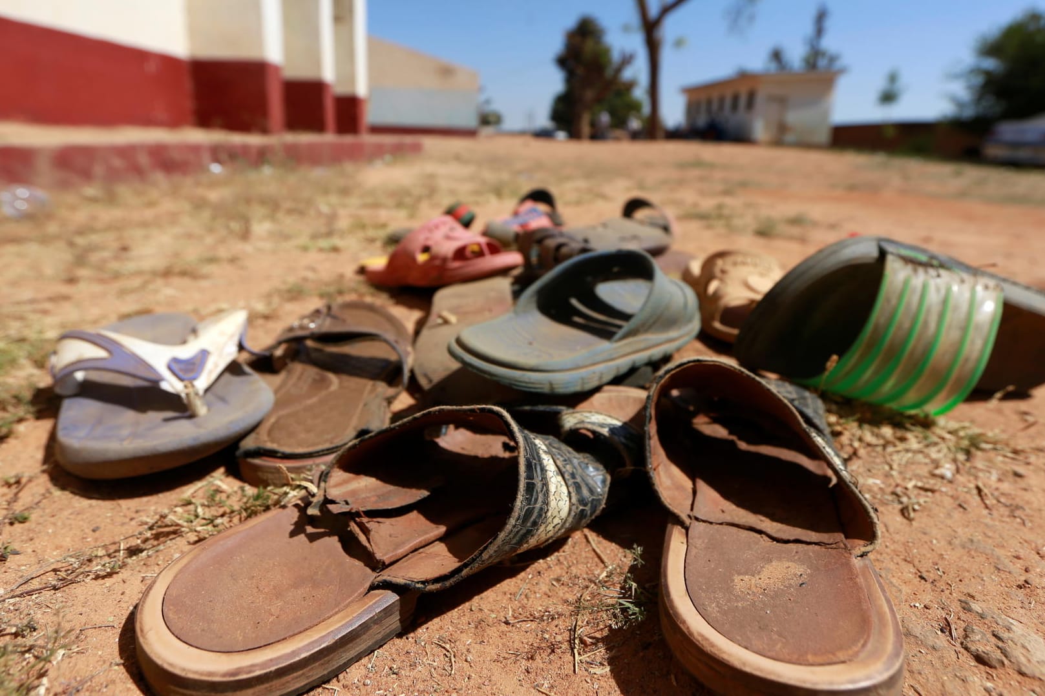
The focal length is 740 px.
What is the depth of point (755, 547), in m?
0.44
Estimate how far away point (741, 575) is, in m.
0.42
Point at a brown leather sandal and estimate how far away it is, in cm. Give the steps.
Position in the image: (326, 388)
Edge pixels: (255, 484), (387, 311)
Size in the image = √((387 - 255)² + (484 - 311)²) = 218 px
Actual size ≈ 18.0 cm
Depth = focal length × actual size / size in the image = 740 × 18.0 / 218 = 61.1 cm
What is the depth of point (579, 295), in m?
0.69
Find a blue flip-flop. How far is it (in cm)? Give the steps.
Position in the image: (152, 394)
Edge pixels: (57, 416), (250, 370)
Size in the image = √((250 - 57)² + (416 - 370)²) = 198 px
Actual size ≈ 14.6 cm
Depth = focal length × actual size / size in the image = 740 × 14.6 / 198 = 54.6 cm
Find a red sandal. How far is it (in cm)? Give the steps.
Position in the image: (441, 257)
Edge pixels: (364, 265), (518, 252)
Size in the image = √((518 - 364)² + (265 - 252)²) = 155 px
Actual size ≈ 17.7 cm
Depth = focal length × actual size / size in the image = 740 × 17.7 / 155 = 84.5 cm
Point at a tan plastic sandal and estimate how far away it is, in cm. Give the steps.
Position in the image: (731, 288)
Edge pixels: (701, 326), (760, 254)
Size in the image = √((760 - 701)² + (326 - 254)²) = 93 px
Actual size ≈ 9.8 cm
Depth = focal length × actual size / size in the image = 740 × 9.8 / 93 = 78.0 cm
